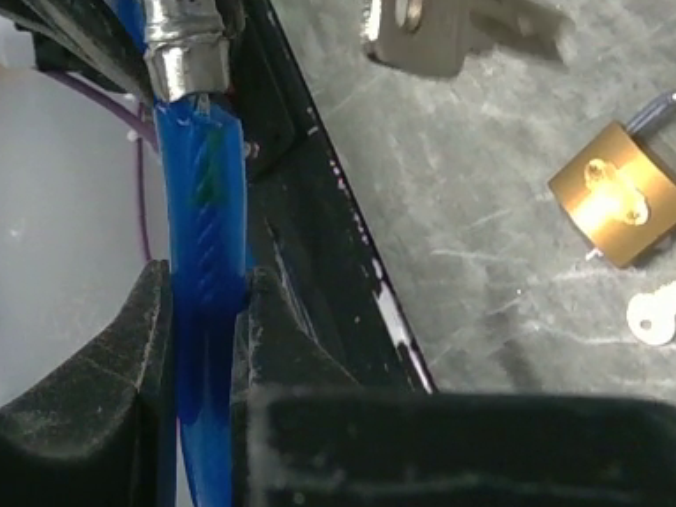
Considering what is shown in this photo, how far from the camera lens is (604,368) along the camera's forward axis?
1.130 feet

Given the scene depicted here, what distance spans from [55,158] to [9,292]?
0.496ft

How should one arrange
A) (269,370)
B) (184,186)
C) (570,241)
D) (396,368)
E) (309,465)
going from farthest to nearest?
(396,368) > (570,241) > (184,186) > (269,370) > (309,465)

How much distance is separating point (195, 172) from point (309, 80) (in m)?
0.36

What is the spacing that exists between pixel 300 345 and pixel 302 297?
35.7 centimetres

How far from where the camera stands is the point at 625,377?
1.110 feet

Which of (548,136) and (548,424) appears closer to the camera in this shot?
(548,424)

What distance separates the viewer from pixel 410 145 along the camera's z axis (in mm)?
410

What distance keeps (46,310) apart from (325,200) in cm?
34.4

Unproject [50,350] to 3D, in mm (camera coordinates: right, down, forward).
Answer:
(-255, 86, 663)

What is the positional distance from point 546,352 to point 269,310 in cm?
26.9

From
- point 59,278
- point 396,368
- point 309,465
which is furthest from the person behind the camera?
point 59,278

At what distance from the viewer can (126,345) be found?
3.89 inches

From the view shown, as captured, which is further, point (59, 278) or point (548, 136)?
point (59, 278)

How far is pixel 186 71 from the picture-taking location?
113 mm

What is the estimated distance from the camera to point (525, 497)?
1.32 inches

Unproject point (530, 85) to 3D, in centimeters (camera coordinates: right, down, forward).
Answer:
(8.9, -7.9, 36.5)

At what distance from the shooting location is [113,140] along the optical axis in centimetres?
59.9

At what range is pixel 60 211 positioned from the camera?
0.65 meters

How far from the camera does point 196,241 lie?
0.375 feet

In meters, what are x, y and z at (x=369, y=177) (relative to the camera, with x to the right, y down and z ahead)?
(0.016, -0.043, 0.429)

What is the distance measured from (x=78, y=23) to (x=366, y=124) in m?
0.31

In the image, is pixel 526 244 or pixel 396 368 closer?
pixel 526 244
